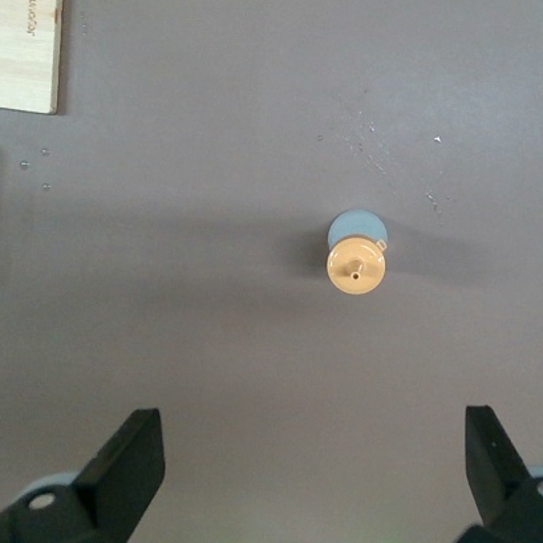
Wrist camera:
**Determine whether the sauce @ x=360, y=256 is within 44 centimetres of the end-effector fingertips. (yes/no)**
Yes.

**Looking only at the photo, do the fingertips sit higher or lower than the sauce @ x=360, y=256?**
Lower.

